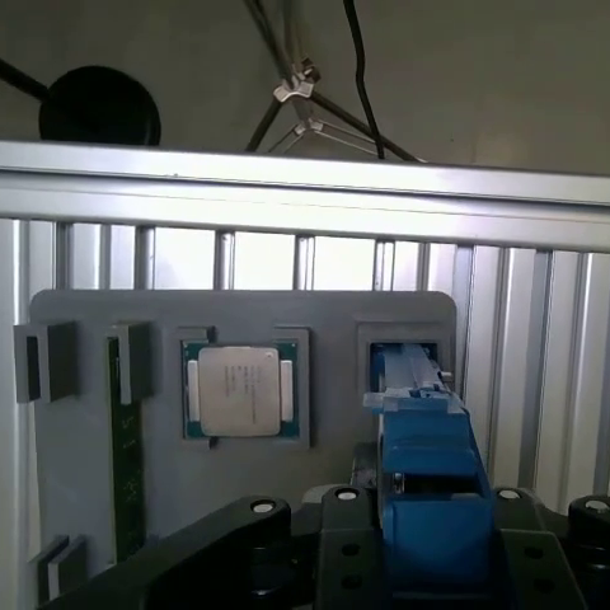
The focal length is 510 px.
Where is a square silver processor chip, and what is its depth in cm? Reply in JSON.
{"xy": [238, 378], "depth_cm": 22.9}
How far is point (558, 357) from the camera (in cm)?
25.4
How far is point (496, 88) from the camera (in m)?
1.035
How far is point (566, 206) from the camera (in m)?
0.250
